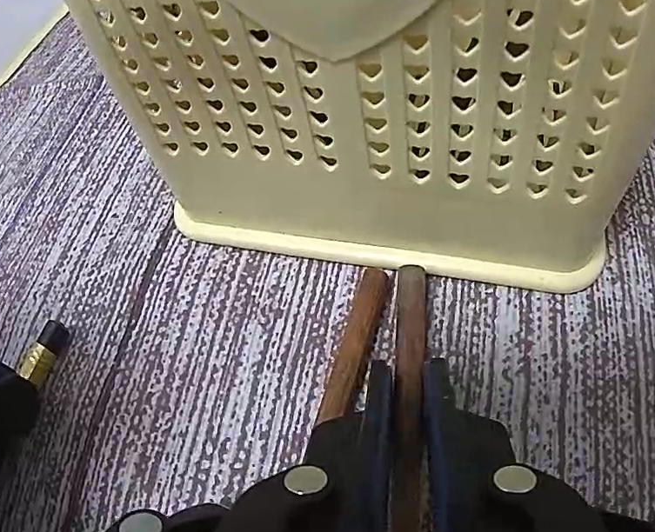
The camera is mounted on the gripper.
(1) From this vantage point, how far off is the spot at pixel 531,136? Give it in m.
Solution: 0.10 m
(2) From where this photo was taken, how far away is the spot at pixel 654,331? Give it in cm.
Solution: 12 cm
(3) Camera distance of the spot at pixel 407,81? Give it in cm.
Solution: 10 cm
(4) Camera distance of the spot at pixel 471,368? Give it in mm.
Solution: 129 mm
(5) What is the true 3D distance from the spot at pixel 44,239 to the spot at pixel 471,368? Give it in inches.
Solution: 6 in
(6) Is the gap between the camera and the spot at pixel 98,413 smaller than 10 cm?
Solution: No
